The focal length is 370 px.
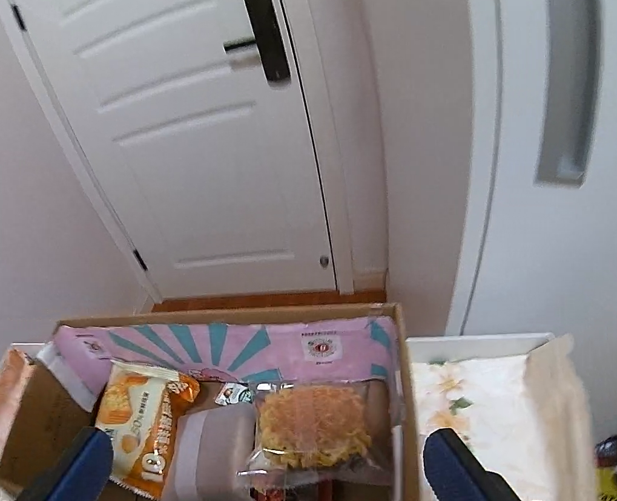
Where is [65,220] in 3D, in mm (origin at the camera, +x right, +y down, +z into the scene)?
(-795, -138, 1048)

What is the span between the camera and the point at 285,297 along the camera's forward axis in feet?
4.77

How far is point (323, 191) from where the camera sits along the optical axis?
1164mm

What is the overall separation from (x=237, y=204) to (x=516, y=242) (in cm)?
103.2

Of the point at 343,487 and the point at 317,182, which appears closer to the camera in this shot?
the point at 343,487

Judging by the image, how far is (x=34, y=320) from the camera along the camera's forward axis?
86.7cm

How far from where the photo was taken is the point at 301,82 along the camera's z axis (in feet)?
3.07

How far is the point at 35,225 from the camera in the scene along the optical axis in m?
0.91

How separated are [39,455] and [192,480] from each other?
153mm

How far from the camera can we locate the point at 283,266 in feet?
4.55

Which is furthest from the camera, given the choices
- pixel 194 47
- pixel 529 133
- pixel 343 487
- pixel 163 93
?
pixel 163 93

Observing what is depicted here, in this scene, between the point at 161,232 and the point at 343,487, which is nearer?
the point at 343,487

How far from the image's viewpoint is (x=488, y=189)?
0.24m

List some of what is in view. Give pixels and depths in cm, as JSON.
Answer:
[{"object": "orange-and-white cake pack", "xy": [138, 429], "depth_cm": 25.4}, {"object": "open cardboard box", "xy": [410, 459], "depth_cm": 17.5}, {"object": "grey wrapped bar", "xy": [211, 459], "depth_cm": 23.4}]

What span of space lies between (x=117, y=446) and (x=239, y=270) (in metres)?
1.17

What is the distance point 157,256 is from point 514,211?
1348 millimetres

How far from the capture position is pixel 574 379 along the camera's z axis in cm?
23.0

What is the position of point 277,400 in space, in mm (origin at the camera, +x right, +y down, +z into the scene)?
(-23, 115, 268)
